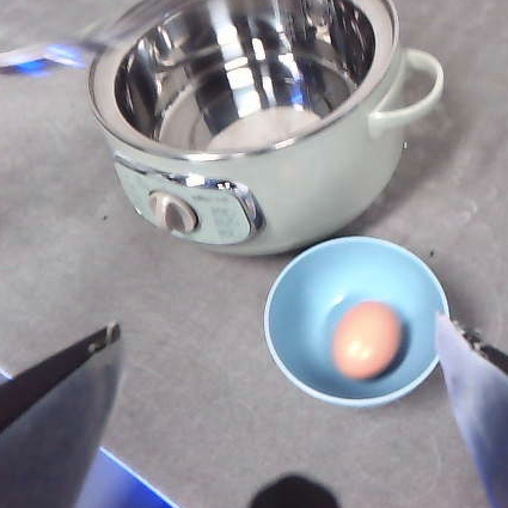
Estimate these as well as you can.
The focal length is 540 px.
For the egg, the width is 4.7 cm.
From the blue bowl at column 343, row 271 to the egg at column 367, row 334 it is 5.4 cm.
